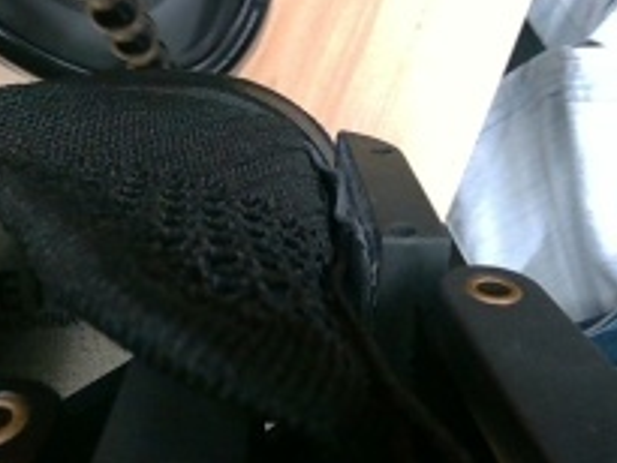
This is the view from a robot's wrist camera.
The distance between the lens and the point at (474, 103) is 15.5 inches.
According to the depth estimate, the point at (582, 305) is 17.5 inches from the camera.
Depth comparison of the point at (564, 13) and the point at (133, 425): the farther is the point at (564, 13).
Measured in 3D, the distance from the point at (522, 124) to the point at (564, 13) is 3.5 inches.
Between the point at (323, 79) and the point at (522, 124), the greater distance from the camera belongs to the point at (522, 124).
